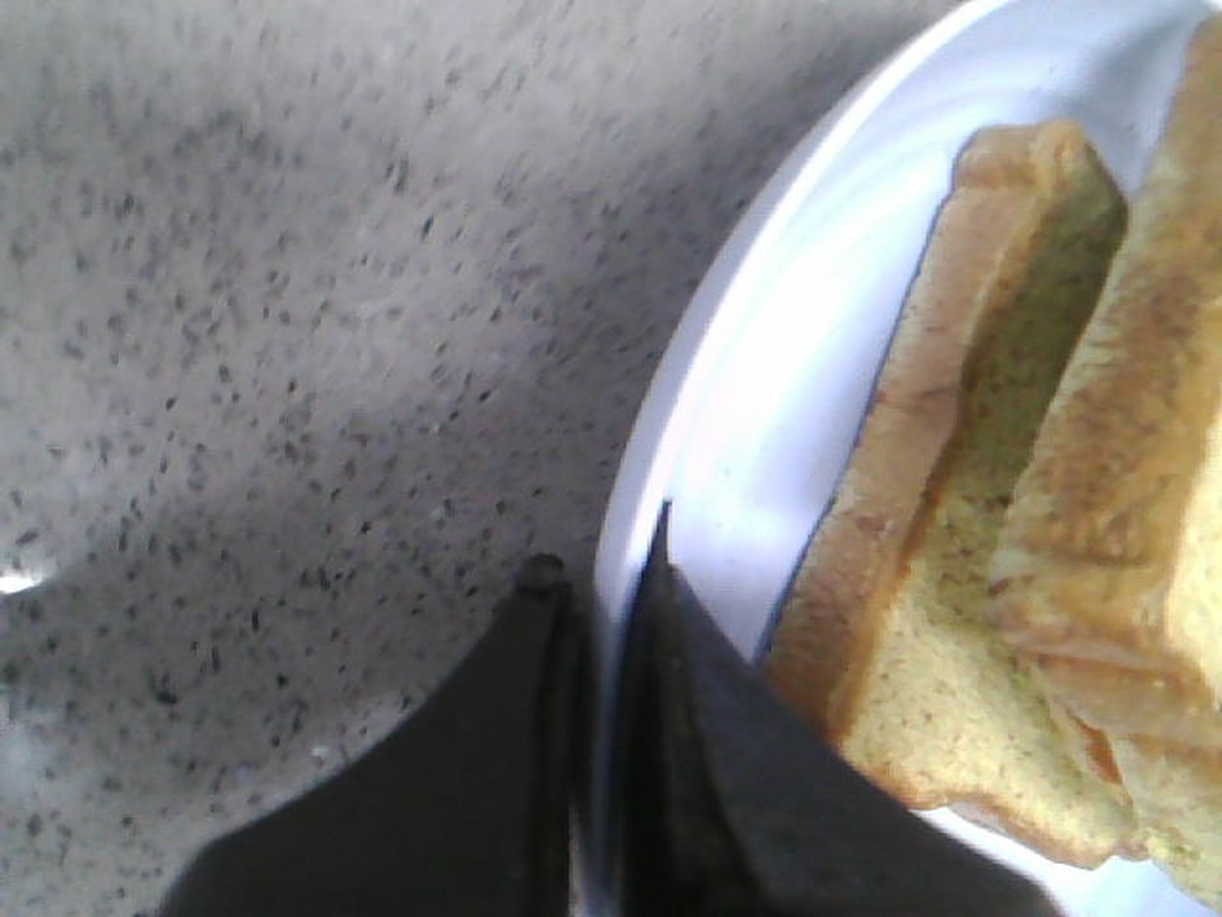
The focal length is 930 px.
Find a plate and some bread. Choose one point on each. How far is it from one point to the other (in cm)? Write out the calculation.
Plate: pixel (757, 396), depth ≈ 15.0 cm
Bread: pixel (888, 658), depth ≈ 14.8 cm
Gap across the image ≈ 4.6 cm
Depth gap = 15.0 - 14.8 = 0.2 cm
Total distance = √(gap across the image² + depth gap²) = √(4.6² + 0.2²) = 4.6 cm
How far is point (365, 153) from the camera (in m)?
0.17
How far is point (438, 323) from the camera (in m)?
0.17
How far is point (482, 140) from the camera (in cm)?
17.9
